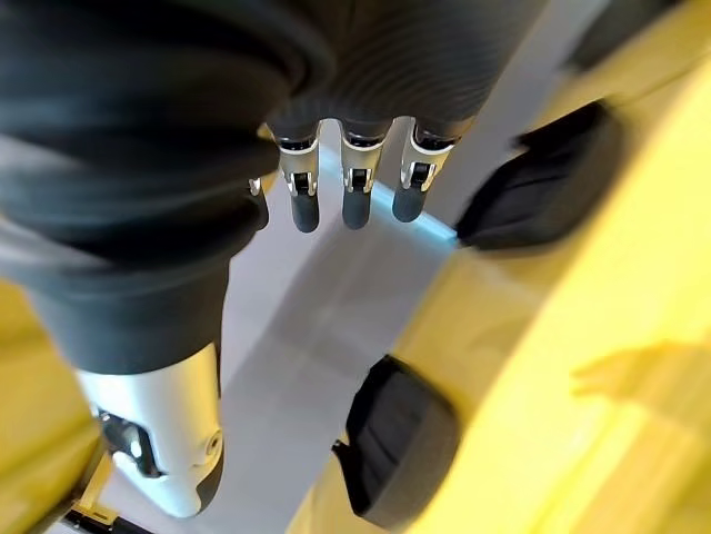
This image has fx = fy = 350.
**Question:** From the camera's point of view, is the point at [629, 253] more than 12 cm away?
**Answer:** yes

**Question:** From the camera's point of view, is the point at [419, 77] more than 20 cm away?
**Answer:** no

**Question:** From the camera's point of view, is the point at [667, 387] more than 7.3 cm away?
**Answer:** yes

